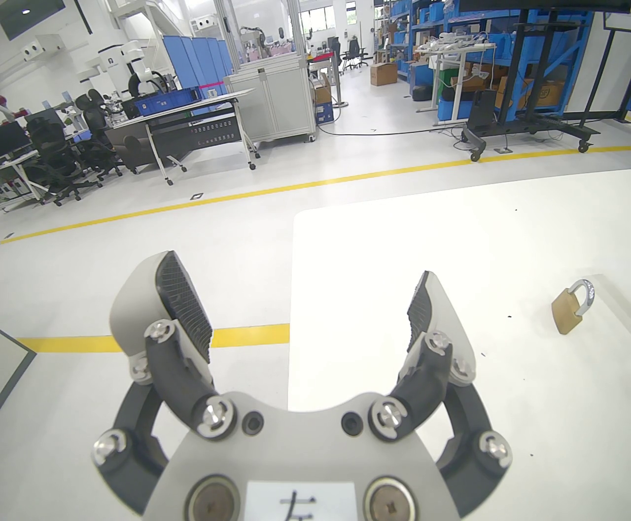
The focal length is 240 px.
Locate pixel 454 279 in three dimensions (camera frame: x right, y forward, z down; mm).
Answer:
(214, 335, 28)

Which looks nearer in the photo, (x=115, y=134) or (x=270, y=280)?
(x=270, y=280)

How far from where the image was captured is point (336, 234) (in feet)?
1.463

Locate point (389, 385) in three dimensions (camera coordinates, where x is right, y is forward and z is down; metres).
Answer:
(0.091, 0.256, 0.137)

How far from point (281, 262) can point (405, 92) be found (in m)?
4.527

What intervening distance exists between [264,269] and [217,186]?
1517 millimetres

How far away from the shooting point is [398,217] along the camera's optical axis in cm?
45.0

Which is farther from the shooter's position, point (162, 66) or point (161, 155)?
point (162, 66)

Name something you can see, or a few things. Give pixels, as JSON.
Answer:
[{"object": "padlock", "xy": [572, 307]}]

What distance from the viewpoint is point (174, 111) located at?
224.8cm

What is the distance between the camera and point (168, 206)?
2385 mm

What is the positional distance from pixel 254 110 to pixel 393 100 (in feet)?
8.442

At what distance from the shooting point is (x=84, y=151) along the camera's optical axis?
133.95 inches

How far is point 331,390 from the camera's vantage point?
263mm

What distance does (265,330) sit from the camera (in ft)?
3.787

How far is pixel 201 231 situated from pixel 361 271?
6.040ft

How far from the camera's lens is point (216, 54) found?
17.435 feet

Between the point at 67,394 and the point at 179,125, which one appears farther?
the point at 179,125
